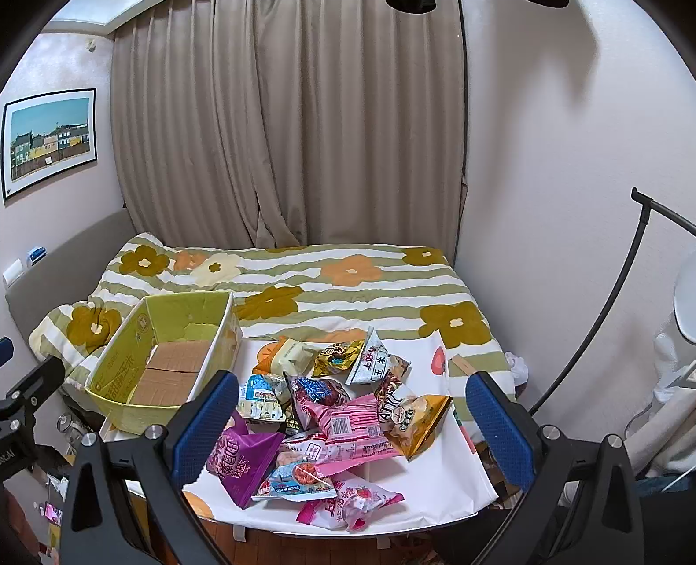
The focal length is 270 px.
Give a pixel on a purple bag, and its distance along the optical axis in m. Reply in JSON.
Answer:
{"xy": [241, 459], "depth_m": 0.263}

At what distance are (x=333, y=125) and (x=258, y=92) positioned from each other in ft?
1.47

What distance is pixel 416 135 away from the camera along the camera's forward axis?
124.0 centimetres

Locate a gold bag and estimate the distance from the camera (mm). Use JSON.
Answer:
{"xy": [415, 419], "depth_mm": 329}

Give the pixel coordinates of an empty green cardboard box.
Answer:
(125, 410)

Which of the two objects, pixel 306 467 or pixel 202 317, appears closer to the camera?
pixel 306 467

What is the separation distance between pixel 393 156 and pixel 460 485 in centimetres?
139.1

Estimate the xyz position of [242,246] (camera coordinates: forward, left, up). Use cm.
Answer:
(150.5, 62.1, 21.6)

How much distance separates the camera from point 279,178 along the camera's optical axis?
1.35m

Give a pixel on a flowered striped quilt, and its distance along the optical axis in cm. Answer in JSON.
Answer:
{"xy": [349, 283], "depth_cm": 109.8}

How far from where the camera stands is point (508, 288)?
941mm

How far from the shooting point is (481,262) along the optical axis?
117.2 centimetres

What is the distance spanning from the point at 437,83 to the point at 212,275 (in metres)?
1.47

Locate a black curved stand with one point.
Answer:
[613, 296]

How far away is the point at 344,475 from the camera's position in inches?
10.86

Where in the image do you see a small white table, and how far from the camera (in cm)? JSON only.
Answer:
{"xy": [455, 472], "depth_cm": 28.2}

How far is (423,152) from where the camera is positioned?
1.28m

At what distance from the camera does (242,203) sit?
1350mm

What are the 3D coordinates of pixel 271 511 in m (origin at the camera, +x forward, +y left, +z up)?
(0.250, 0.102, -0.300)

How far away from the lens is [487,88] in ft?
2.83

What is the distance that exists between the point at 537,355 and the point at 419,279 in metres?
0.57

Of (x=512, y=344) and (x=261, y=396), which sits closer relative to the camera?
(x=261, y=396)

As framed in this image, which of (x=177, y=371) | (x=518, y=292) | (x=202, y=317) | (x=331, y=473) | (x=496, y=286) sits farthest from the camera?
(x=496, y=286)
